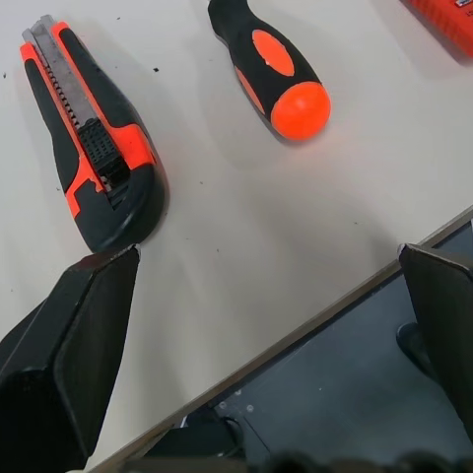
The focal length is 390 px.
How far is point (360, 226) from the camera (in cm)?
12.2
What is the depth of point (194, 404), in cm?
11.4
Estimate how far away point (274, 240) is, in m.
0.127
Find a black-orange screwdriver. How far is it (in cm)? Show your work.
Location: (281, 83)
Edge pixels: (241, 82), (295, 46)
Apparent span = √((295 - 241)² + (82 - 46)²) = 65 px
Physical span ≈ 2.2 cm
Distance from the camera = focal length · physical span / apparent span = 390 · 2.2 / 65 = 13.2 cm
